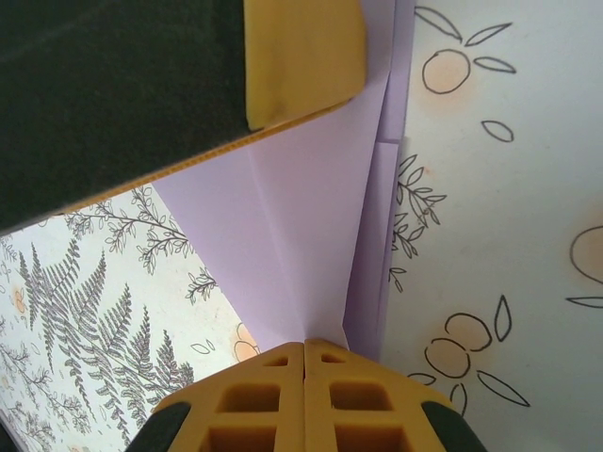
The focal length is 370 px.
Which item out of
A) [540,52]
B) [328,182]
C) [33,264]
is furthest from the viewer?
[33,264]

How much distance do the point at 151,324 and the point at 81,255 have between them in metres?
0.05

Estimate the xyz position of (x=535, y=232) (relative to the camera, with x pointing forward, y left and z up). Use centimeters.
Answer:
(6.6, -4.2, -0.1)

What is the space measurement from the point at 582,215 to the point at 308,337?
0.213ft

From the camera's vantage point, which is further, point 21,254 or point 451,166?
point 21,254

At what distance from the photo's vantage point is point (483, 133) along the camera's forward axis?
0.07 m

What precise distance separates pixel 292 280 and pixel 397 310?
27 mm

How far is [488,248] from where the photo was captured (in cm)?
7.1

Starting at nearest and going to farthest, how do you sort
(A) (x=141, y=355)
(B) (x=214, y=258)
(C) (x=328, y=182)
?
(C) (x=328, y=182) → (B) (x=214, y=258) → (A) (x=141, y=355)

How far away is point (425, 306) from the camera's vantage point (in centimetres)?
8.1

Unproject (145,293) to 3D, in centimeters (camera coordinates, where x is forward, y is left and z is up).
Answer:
(14.0, 5.9, -2.6)

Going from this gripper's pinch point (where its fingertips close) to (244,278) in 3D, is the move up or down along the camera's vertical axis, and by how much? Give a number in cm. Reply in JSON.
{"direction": "up", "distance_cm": 1.9}

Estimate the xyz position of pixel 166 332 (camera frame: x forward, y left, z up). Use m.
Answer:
(0.138, 0.051, -0.040)

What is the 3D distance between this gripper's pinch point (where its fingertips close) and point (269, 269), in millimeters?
25

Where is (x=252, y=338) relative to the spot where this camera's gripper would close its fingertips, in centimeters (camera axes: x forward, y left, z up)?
(1.9, 1.6, 0.0)

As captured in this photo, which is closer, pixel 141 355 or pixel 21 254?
pixel 141 355

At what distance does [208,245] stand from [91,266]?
0.08m

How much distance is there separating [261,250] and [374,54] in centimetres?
5.5

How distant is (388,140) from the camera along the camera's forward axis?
0.08 m

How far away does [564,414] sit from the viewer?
0.07 meters

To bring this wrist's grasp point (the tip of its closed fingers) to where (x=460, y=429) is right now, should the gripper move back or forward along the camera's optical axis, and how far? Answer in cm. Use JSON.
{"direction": "back", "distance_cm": 3.7}

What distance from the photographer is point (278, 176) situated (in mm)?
91

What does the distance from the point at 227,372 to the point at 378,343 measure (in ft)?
0.12

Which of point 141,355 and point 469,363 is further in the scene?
point 141,355

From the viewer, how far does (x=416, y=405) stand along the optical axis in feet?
0.21

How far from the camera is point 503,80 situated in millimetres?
64

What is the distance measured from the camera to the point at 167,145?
42 millimetres
